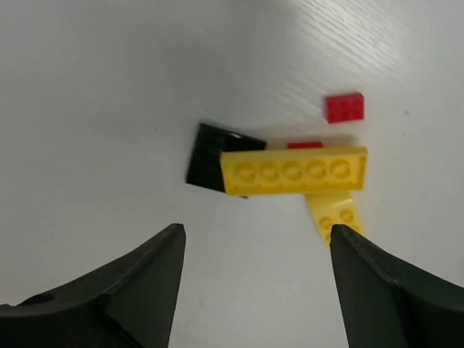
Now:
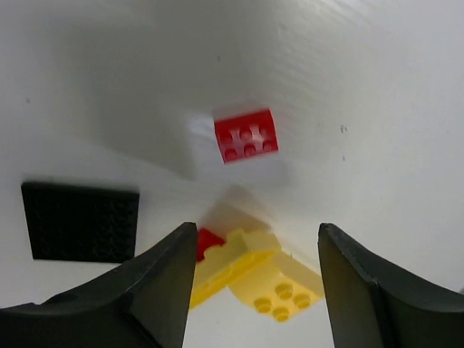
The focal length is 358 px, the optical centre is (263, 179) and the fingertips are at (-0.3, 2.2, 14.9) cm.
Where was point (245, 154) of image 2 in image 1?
[342, 118]
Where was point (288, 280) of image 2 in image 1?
[352, 208]
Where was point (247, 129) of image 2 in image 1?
[346, 103]
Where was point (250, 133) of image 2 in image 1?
[348, 106]
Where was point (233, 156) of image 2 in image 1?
[334, 118]
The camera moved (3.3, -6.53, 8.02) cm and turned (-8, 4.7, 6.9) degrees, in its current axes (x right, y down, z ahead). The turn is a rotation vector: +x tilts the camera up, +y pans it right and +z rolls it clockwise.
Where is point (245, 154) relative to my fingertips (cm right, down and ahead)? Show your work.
Match in image 1: (342, 118)
Lens distortion: small
Without the rotation = (342, 118) rotated by (8, -4.7, -6.9) degrees = (303, 59)
Disparity in y = 59 - 154 = -95 px
Pixels from centre = 59 - 179 = -120 px
Depth = (focal length * move down - pixels from centre * move ahead) / disparity = (358 * (-6.53) - (-120) * 8.02) / (-95) = (-2337.74 - (-962.4)) / (-95) = -1375.34 / (-95) = 14.5 cm
Right of the camera = (x - centre x) * depth / focal length = (245 - 263) * 14.5 / 358 = -0.7 cm
Down from the camera = (y - centre y) * depth / focal length = (154 - 179) * 14.5 / 358 = -1.0 cm
Offset = (right, down, depth) - fingertips = (-0.7, -1.0, 14.5) - (-0.3, 2.2, 14.9) = (-0.4, -3.2, -0.4) cm
Between the fingers? no
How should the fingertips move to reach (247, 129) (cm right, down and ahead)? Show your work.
Match in image 1: (346, 103)
Lens distortion: small
Without the rotation = (346, 103) rotated by (8, -4.7, -6.9) degrees = (305, 42)
Disparity in y = 42 - 129 = -87 px
Pixels from centre = 42 - 179 = -137 px
Depth = (focal length * move down - pixels from centre * move ahead) / disparity = (358 * (-6.53) - (-137) * 8.02) / (-87) = (-2337.74 - (-1098.74)) / (-87) = -1239 / (-87) = 14.2 cm
Right of the camera = (x - centre x) * depth / focal length = (247 - 263) * 14.2 / 358 = -0.6 cm
Down from the camera = (y - centre y) * depth / focal length = (129 - 179) * 14.2 / 358 = -2.0 cm
Offset = (right, down, depth) - fingertips = (-0.6, -2.0, 14.2) - (-0.3, 2.2, 14.9) = (-0.3, -4.2, -0.7) cm
Between the fingers? no
